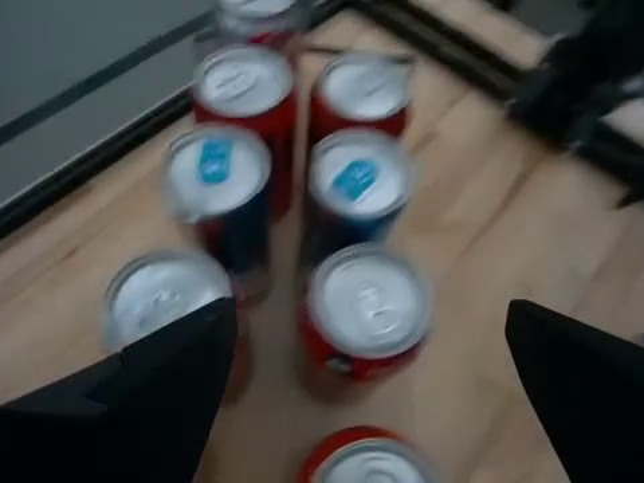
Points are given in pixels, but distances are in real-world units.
Going straight from the point at (411, 372) to the point at (436, 55) covers 48.6 cm.
distance from the point at (552, 213) to the point at (494, 31) is roughly 35.1 cm
The distance from the camera to the point at (411, 372) is 44.7 cm.
As for the point at (319, 332) and the point at (609, 169), the farther away is the point at (609, 169).
